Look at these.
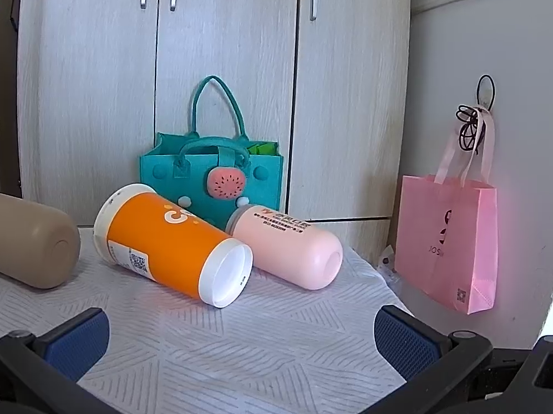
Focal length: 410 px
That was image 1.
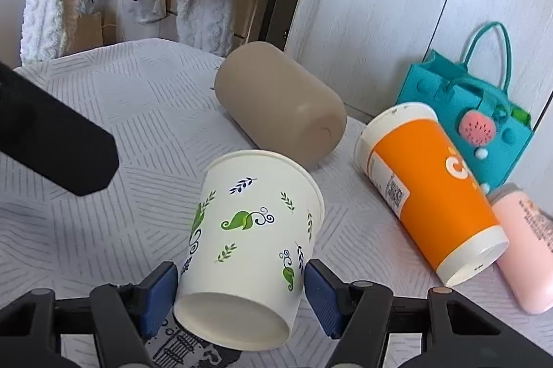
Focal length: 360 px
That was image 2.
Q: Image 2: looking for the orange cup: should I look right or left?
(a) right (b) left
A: a
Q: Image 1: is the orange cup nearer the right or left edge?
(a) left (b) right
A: a
